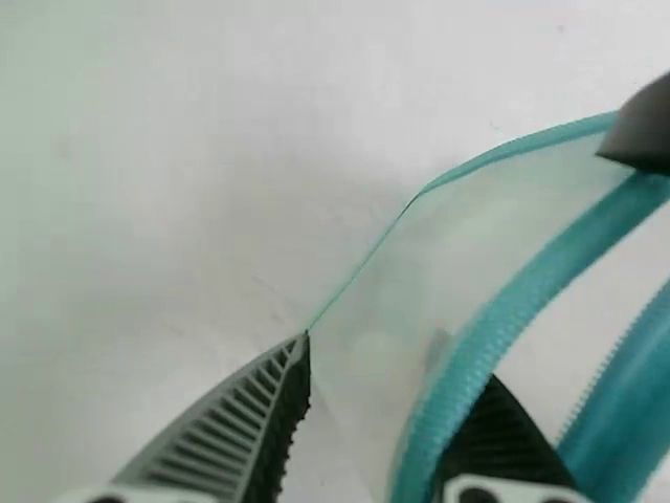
Camera distance of point (101, 333)?
(A) 6.9 inches
(B) 12.6 inches
Answer:
B
Find the distance between point (87, 109) and the camera.
(A) 8.0 inches
(B) 14.0 inches
Answer:
B
What is the depth value of point (605, 326)?
(A) 37.2 inches
(B) 10.6 inches
(C) 19.9 inches
Answer:
B
Estimate the real-world distance between point (126, 253) and point (73, 345).
(A) 11.3 inches
(B) 22.7 inches
(C) 2.8 inches
(D) 5.6 inches
Answer:
C
How far back from the lens is point (73, 345)?
(A) 12.6 inches
(B) 24.3 inches
Answer:
A
Distance of point (385, 75) from the lens?
(A) 17.8 inches
(B) 12.6 inches
Answer:
B
